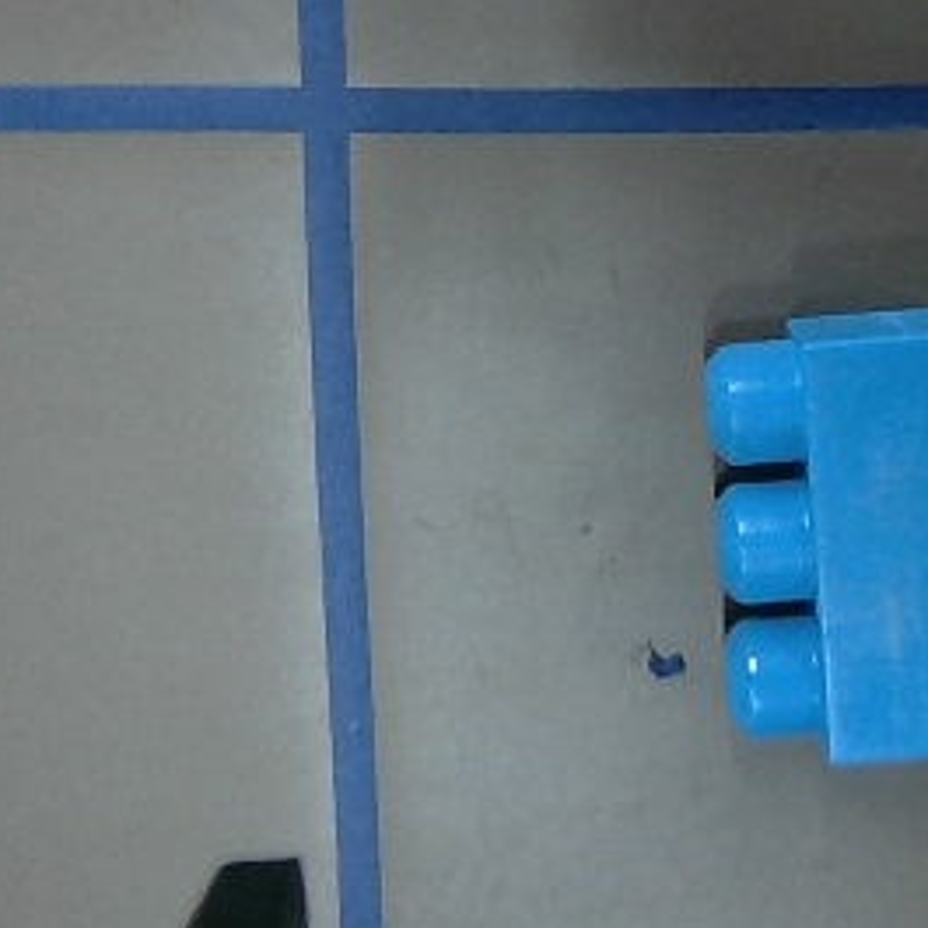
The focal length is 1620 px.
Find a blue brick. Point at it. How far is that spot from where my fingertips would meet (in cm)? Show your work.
Where the fingertips would meet: at (814, 886), depth ~ 16.0 cm
Blue brick: at (863, 400), depth ~ 33.8 cm
Ahead = object depth - fingertip depth = 33.8 - 16.0 = 17.8 cm
Right of the fingertips ~ 2.4 cm
Down from the fingertips ~ -3.7 cm
Distance = sqrt(ahead**2 + right**2 + down**2) = sqrt(17.8**2 + 2.4**2 + (-3.7)**2) = 18.3 cm
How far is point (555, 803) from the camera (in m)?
0.383
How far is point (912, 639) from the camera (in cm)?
34.7
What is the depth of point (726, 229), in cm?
36.3
